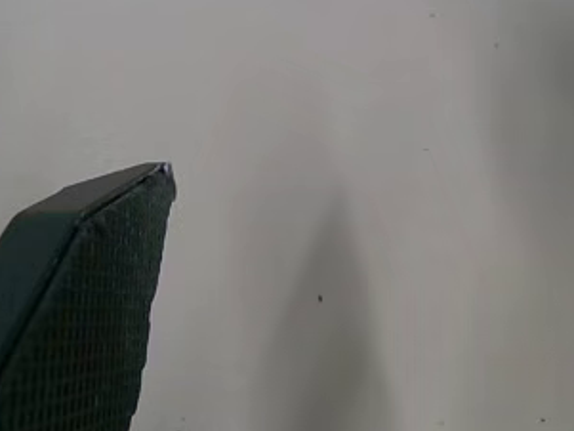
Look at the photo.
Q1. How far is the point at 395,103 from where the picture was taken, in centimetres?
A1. About 20.2 cm.

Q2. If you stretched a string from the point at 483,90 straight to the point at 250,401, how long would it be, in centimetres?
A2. About 11.6 cm.

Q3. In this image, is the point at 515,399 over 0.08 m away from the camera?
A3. Yes.

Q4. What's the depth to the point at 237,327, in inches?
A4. About 6.0 in.

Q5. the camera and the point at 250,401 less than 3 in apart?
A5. No.

